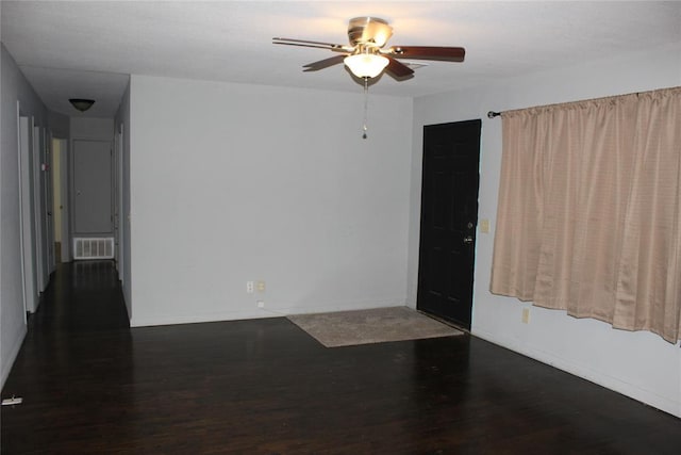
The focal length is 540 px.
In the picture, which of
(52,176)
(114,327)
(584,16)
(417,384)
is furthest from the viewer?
(52,176)

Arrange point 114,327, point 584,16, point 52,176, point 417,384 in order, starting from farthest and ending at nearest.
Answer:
1. point 52,176
2. point 114,327
3. point 417,384
4. point 584,16

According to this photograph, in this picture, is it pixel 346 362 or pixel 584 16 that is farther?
pixel 346 362

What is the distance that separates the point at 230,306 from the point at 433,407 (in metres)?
2.80

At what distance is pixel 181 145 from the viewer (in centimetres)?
546

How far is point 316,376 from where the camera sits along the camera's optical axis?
4.20 meters

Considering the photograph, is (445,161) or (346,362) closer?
(346,362)

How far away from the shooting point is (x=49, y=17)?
3285mm

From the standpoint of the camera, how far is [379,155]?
250 inches

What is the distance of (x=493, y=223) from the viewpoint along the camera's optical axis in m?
5.23

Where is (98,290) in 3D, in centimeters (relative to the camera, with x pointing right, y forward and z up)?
(-315, 708, -82)

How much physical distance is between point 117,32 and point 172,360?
254 centimetres

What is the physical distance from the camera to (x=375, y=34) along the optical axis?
3.11m

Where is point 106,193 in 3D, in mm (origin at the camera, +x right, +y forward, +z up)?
(-4166, 9695, 607)

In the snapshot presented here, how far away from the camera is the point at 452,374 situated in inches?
171

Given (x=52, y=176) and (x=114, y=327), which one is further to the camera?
(x=52, y=176)

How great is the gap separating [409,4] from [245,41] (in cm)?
134

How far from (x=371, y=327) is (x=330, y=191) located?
160 cm

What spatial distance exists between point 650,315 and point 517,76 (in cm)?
230

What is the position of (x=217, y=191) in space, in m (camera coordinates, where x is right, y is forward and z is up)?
(-1.28, 5.65, 0.38)

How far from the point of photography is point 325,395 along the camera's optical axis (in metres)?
3.83

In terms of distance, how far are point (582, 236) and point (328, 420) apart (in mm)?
2384

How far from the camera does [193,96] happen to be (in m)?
5.46
